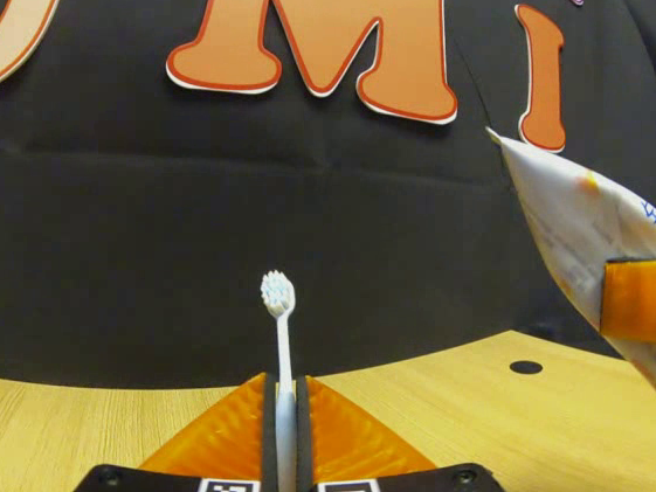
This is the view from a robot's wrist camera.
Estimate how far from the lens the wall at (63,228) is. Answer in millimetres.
~318 millimetres.
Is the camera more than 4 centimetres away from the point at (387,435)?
Yes.
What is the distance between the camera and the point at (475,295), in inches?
~22.8 inches.
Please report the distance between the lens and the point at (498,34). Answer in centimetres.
~49.2 centimetres.
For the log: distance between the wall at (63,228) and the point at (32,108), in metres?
~0.153 metres.
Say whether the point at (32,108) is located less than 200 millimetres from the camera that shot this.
No.
